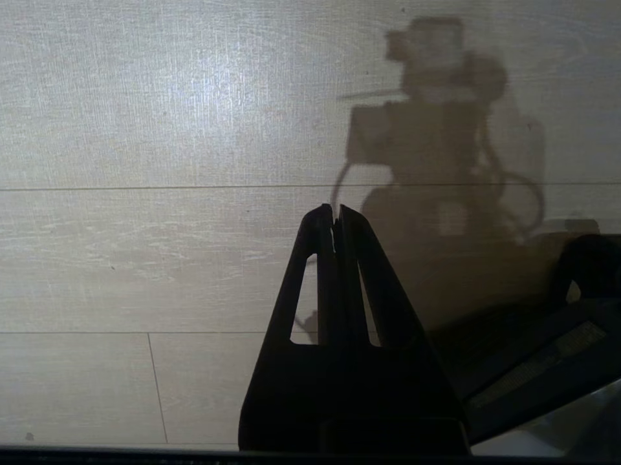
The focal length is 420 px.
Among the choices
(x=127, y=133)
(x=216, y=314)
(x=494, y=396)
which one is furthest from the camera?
(x=216, y=314)

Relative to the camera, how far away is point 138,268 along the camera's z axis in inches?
20.12

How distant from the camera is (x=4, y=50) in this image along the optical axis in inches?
16.61

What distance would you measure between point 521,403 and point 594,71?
0.349 m

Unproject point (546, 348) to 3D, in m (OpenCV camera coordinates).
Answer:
(0.185, 0.091, 0.331)

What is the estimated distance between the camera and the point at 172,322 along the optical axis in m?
0.538

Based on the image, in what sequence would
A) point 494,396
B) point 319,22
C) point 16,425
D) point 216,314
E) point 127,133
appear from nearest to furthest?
point 494,396, point 319,22, point 127,133, point 216,314, point 16,425

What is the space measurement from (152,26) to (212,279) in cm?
28.7

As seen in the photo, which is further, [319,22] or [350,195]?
[350,195]

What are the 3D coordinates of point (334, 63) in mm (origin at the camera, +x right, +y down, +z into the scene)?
(24, -174, 434)

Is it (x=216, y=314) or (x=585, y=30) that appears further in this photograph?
(x=216, y=314)

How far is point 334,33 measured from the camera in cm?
42.4

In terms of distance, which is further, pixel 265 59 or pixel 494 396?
pixel 265 59

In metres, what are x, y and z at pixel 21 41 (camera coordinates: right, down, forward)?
(-0.296, -0.196, 0.419)

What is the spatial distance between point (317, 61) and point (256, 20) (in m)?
0.072

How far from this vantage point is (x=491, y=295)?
533mm

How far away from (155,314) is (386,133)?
36.1cm

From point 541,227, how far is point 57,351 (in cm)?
64.1

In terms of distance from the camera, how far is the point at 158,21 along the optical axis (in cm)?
41.6

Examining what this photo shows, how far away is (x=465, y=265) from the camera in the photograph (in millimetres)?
518

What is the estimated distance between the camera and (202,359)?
55.9 centimetres

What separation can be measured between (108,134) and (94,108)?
0.030 meters

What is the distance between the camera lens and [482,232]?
0.503 m
